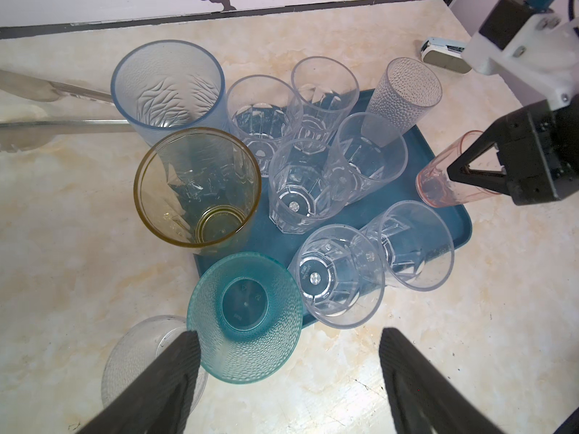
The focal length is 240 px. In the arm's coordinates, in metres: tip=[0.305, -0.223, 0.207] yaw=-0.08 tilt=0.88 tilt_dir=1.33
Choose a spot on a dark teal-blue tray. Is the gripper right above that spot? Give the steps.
Dark teal-blue tray: pixel (461, 221)
Going straight down, the gripper lands at: (256, 327)
Gap right in the image: about 0.305 m
Gap up in the image: about 0.134 m
Image right, in the arm's axes = (cos(yaw), sin(yaw)) = (cos(-0.08), sin(-0.08)) = (0.997, -0.080)
Image up, in the arm's axes = (-sin(yaw), cos(yaw)) = (0.080, 0.997)
Move = gap right * image right + gap up * image up = 0.305 * (0.997, -0.080) + 0.134 * (0.080, 0.997) = (0.315, 0.109) m
Target = tip + move = (0.305, -0.223) + (0.315, 0.109) = (0.620, -0.114) m
Length of the move = sqrt(0.315^2 + 0.109^2) = 0.333 m
Lined up (within 0.02 m)? 0.333 >= 0.02, so no
